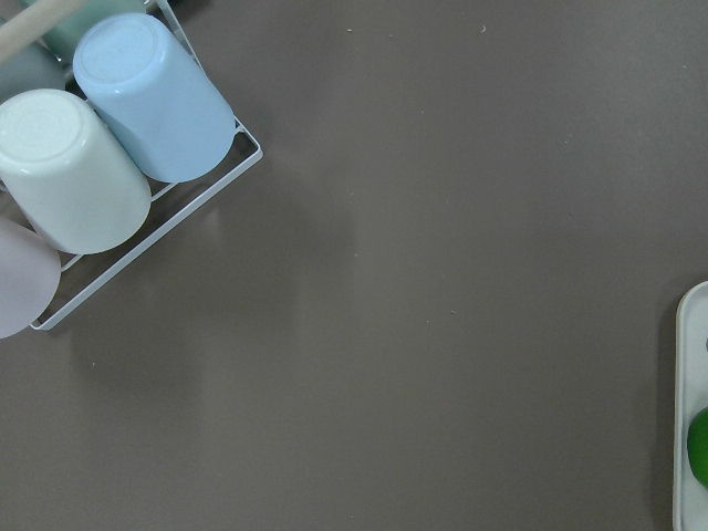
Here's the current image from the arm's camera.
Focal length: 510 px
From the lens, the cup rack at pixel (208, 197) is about 426 millimetres away.
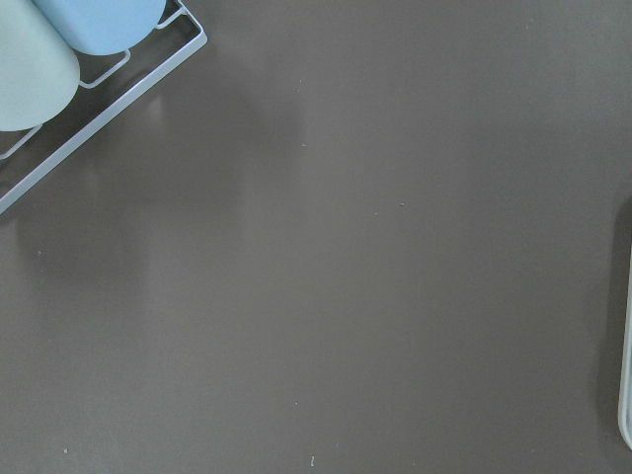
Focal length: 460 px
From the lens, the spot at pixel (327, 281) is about 356 millimetres away.
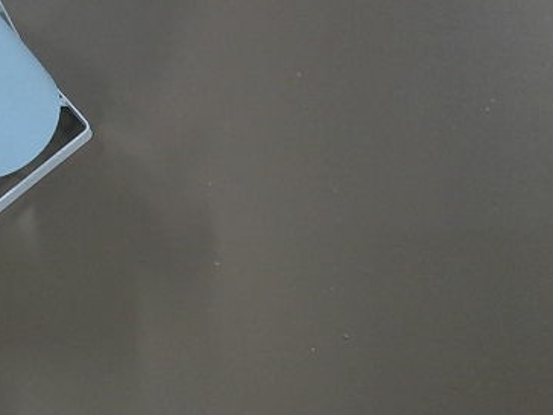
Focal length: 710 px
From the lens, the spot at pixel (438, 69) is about 486 millimetres away.
